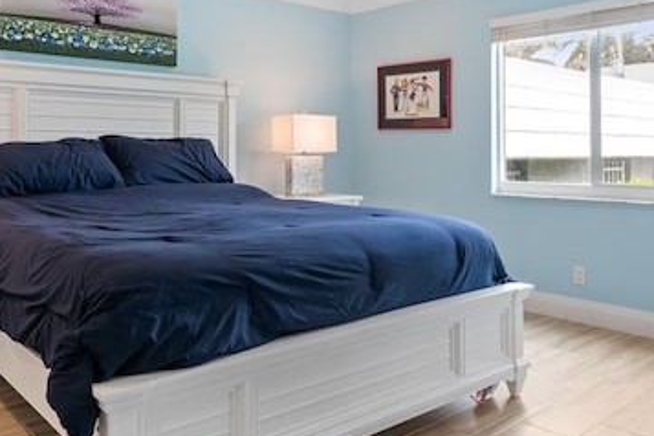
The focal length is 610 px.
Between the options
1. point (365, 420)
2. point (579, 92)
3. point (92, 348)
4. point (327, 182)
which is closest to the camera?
point (92, 348)

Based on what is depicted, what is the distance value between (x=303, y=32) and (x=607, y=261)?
269 centimetres

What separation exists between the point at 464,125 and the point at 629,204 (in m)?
1.21

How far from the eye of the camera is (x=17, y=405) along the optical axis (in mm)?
2425

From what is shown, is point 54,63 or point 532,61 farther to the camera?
point 532,61

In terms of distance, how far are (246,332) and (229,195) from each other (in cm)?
163

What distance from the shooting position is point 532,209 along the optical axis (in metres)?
4.36

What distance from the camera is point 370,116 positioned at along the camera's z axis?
5194mm

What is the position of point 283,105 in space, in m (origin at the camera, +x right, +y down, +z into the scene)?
(-0.36, -0.89, 4.78)

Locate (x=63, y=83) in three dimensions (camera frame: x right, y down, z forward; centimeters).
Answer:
(-153, -78, 332)

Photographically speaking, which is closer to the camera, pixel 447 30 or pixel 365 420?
pixel 365 420

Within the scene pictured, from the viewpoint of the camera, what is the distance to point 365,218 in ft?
8.29

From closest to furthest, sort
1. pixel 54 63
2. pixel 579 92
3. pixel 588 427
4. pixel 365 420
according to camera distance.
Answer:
pixel 365 420, pixel 588 427, pixel 54 63, pixel 579 92

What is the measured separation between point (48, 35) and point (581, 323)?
3678 mm

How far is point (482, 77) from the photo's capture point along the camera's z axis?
4530 mm

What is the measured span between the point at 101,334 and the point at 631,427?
83.0 inches

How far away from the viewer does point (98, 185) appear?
3054 millimetres

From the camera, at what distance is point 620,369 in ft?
10.8

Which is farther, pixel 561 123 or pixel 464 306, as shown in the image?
pixel 561 123

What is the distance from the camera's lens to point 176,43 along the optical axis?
3972 mm

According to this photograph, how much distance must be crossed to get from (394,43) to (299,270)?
11.5ft

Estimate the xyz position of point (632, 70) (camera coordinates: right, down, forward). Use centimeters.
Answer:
(180, -90, 396)

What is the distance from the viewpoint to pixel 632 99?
13.1 ft
